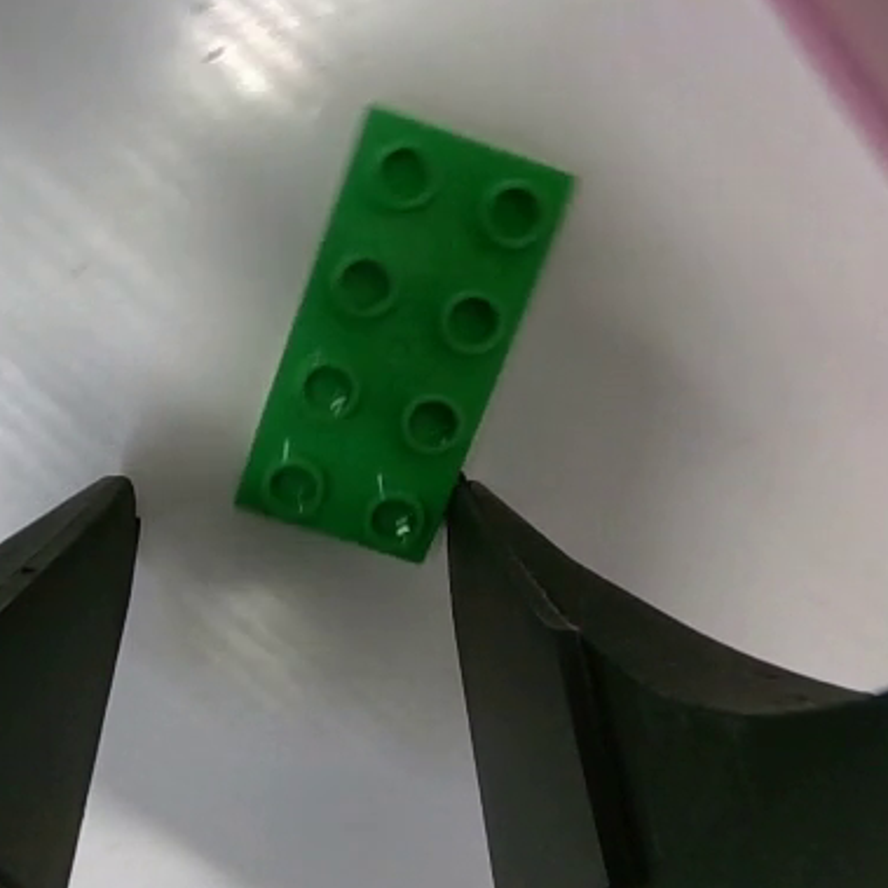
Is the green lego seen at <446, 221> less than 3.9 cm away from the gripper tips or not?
No

